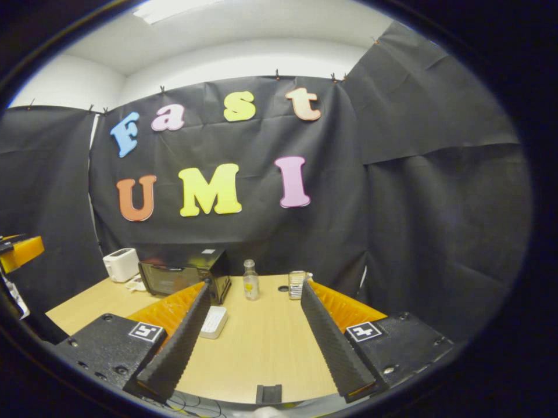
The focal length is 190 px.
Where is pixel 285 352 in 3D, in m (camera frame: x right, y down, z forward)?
(0.036, 0.417, 0.343)

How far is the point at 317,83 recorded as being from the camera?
0.967 m

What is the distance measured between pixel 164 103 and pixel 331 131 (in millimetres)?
1089

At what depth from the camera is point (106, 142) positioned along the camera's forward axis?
71.6 centimetres

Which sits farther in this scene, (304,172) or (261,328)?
(304,172)

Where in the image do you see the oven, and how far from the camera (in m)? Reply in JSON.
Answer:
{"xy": [184, 276], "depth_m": 0.556}

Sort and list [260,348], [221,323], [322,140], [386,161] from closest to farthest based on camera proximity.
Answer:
[260,348] → [221,323] → [386,161] → [322,140]

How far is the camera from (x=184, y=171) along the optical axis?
3.014ft

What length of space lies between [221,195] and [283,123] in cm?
58.1

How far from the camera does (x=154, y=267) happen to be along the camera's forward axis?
55.1 cm

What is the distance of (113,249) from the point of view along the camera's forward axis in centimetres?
77.6

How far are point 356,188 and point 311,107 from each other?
1.997 feet

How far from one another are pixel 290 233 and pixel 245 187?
362 mm

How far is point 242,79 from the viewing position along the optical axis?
0.931 meters

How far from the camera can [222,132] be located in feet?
3.070

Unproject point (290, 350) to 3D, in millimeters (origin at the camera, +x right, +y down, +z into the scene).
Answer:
(49, 414, 348)

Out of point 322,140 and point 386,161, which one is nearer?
point 386,161

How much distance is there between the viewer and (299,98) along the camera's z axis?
37.79 inches
